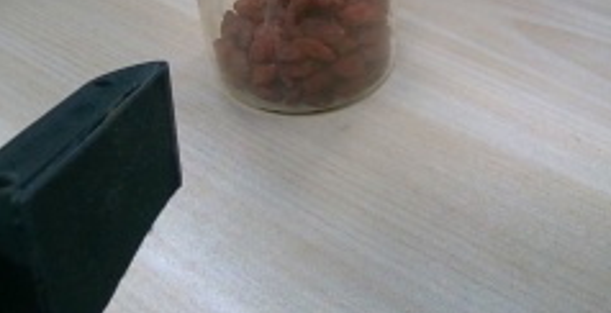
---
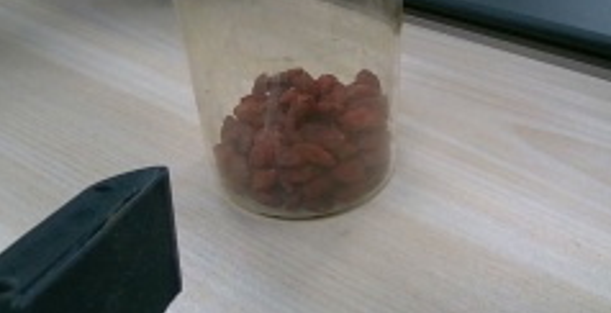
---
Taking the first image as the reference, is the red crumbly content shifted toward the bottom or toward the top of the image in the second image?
Toward the bottom
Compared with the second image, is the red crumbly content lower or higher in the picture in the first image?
Higher
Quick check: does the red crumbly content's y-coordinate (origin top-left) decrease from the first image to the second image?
No
